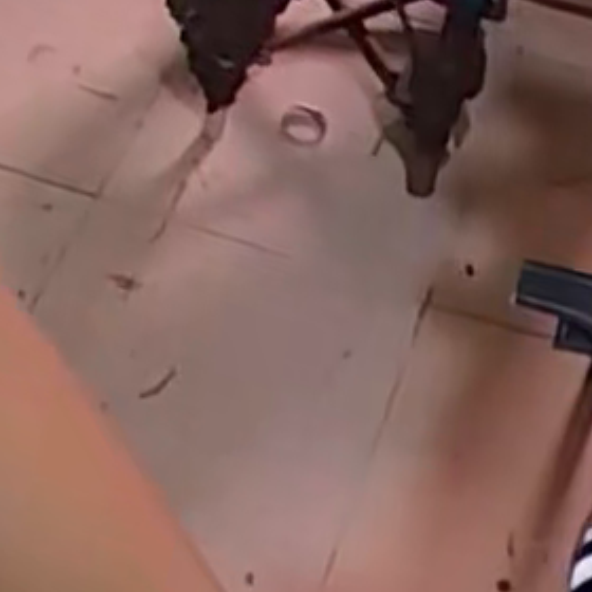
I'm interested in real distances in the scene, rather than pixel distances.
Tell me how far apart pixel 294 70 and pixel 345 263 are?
26.7cm

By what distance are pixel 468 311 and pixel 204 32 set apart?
443 mm

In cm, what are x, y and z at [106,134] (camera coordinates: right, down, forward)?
(-23.6, -20.3, 176.4)

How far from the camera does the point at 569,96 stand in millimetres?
1780

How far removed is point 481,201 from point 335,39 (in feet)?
0.92

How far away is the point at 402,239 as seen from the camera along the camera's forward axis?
167.9 centimetres

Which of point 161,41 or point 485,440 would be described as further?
point 161,41

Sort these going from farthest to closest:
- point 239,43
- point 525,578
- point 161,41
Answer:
point 161,41, point 239,43, point 525,578

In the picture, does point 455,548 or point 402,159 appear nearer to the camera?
point 455,548

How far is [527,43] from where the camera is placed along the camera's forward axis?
5.923ft

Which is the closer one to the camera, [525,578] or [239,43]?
[525,578]

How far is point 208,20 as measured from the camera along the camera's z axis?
5.194 feet

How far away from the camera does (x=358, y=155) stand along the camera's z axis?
5.699 feet

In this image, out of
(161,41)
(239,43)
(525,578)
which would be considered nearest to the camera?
(525,578)

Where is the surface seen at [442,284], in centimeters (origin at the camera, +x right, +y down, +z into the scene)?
(17.3, -1.3, 163.9)

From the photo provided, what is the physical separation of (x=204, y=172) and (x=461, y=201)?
0.32 m

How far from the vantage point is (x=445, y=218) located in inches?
66.24

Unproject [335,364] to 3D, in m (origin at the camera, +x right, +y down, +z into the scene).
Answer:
(0.045, 0.077, 1.593)

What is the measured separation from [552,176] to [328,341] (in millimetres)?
357

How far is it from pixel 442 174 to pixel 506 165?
8.4 centimetres

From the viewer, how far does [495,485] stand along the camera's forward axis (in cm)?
150.2

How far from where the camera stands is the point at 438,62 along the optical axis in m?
1.53

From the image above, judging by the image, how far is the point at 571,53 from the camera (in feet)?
5.91
